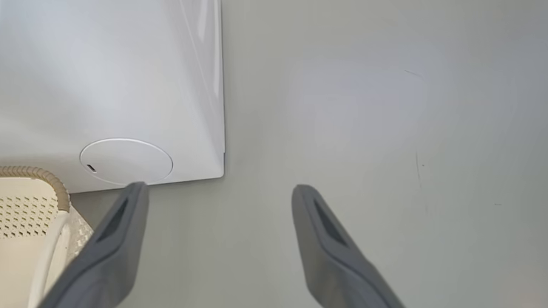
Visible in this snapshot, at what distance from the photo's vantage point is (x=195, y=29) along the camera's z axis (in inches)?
12.47

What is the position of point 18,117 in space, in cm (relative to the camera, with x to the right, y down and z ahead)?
(-24.1, -3.4, 30.7)

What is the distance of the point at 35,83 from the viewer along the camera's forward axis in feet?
0.90

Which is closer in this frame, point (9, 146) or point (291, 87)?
point (9, 146)

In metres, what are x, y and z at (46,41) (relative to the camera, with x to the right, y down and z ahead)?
(-0.168, -0.084, 0.242)

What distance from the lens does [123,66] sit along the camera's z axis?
0.28m

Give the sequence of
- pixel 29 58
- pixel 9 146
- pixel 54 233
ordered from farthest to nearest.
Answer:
pixel 9 146 > pixel 54 233 > pixel 29 58

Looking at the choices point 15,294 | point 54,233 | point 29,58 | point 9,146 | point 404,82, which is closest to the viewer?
point 29,58

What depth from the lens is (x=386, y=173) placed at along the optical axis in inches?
17.91

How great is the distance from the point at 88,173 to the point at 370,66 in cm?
41.3

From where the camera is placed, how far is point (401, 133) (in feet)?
1.58

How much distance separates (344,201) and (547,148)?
23.4 centimetres

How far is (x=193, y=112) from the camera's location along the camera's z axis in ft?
1.10

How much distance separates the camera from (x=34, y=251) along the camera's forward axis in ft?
1.40

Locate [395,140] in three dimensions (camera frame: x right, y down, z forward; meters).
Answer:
(0.147, -0.017, 0.478)

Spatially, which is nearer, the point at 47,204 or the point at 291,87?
the point at 47,204

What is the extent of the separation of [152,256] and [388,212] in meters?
0.27

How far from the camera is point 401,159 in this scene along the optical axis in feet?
1.52

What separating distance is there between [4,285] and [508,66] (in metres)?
0.71

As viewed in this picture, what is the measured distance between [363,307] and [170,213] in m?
0.41

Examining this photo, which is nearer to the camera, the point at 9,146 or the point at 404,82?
the point at 9,146

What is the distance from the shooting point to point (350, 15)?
1.982ft

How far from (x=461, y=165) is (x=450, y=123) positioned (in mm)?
58
